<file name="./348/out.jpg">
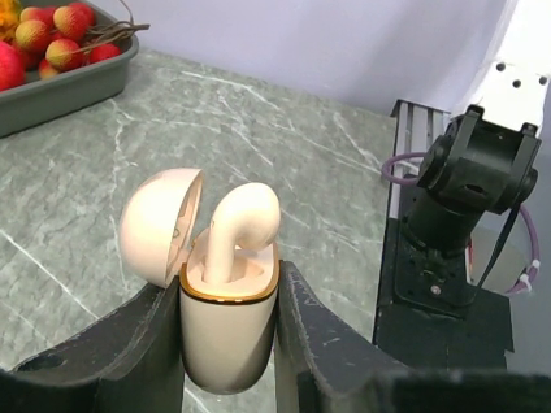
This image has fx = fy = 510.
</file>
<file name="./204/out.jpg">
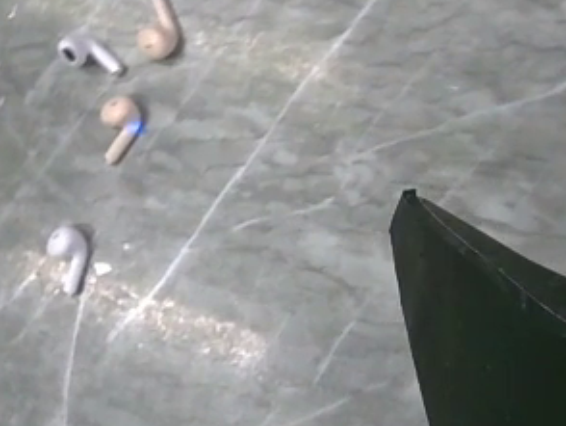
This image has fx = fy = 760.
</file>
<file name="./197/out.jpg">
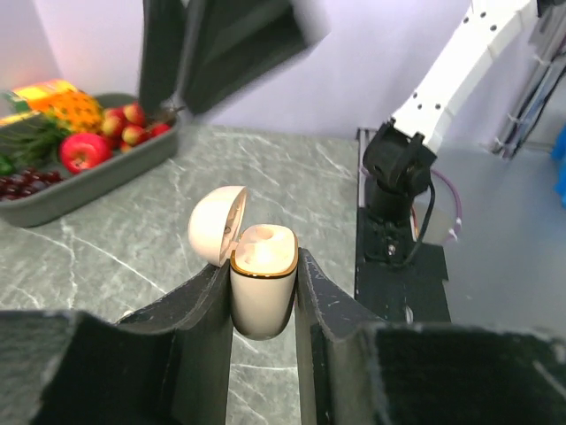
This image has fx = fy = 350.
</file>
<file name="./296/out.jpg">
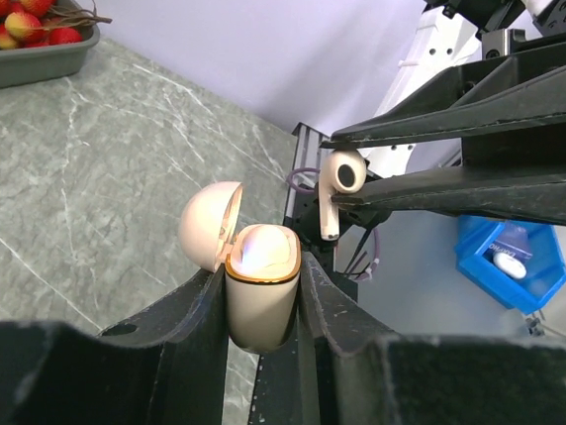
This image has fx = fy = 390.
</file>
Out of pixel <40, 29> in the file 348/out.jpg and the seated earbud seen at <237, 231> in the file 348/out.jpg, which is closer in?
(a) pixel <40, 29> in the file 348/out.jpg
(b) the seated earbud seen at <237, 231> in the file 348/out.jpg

b

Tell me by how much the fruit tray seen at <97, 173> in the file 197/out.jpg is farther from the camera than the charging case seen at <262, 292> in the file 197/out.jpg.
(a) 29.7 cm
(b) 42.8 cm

b

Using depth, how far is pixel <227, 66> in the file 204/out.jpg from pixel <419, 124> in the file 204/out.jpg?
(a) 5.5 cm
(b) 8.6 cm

b

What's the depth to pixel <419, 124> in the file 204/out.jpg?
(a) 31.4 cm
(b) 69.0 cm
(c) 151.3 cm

a

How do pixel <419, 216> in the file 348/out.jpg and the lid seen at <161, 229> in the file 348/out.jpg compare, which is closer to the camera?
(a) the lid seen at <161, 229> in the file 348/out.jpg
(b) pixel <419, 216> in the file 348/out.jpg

a

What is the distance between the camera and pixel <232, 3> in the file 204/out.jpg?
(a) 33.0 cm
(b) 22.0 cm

a

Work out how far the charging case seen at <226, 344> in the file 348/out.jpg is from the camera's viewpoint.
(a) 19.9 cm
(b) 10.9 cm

b

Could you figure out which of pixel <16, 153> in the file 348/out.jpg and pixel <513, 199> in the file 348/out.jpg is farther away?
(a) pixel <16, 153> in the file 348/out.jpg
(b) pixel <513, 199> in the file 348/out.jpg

a

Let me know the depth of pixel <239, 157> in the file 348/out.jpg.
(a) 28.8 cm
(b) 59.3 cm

b

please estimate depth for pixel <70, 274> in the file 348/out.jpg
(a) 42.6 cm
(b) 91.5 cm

a

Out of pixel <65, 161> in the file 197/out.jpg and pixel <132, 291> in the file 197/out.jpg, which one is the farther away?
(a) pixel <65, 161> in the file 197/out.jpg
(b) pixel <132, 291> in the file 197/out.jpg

a

